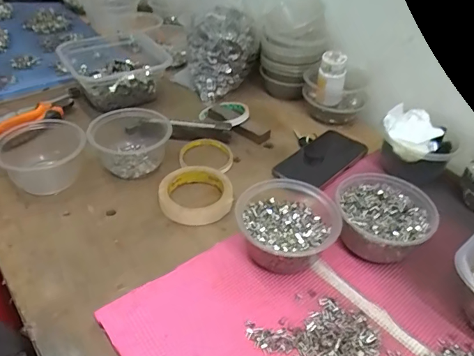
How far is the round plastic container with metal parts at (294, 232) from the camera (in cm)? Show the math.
Edge pixels: (237, 224), (342, 224)
Actual size ≈ 12.3 cm
Size in the image = 342 − 237 = 105 px
Focal length ≈ 410 px
Distance = focal length × actual size / size in the image = 410 × 12.3 / 105 = 48.0 cm
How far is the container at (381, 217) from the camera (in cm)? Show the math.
Edge pixels: (342, 217), (439, 217)
Actual size ≈ 11.9 cm
Size in the image = 439 − 342 = 97 px
Distance = focal length × actual size / size in the image = 410 × 11.9 / 97 = 50.3 cm
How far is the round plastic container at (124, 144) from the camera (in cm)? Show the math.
Edge pixels: (86, 133), (172, 133)
Actual size ≈ 13.0 cm
Size in the image = 172 − 86 = 86 px
Distance = focal length × actual size / size in the image = 410 × 13.0 / 86 = 62.0 cm
